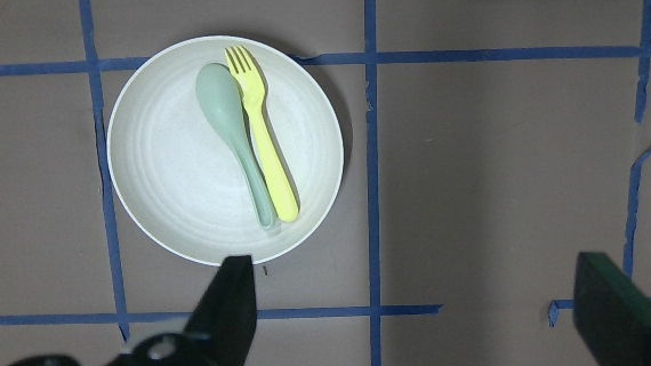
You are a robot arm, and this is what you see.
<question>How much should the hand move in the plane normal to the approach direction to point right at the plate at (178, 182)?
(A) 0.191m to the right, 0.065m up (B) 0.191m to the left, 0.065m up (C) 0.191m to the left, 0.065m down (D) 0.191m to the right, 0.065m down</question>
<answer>C</answer>
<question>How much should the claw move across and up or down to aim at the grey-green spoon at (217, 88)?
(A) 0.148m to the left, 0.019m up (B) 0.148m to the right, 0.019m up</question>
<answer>A</answer>
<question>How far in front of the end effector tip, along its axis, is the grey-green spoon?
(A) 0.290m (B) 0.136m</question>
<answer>A</answer>
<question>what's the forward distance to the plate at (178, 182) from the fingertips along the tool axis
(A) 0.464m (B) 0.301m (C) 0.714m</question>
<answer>B</answer>
